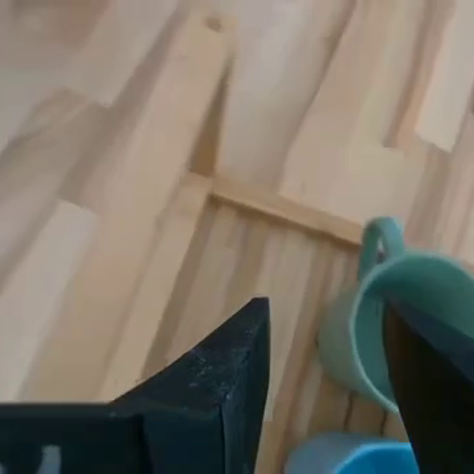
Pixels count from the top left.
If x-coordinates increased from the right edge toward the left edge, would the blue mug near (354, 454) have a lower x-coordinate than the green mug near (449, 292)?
no
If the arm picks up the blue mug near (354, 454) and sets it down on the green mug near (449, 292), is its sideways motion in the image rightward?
yes
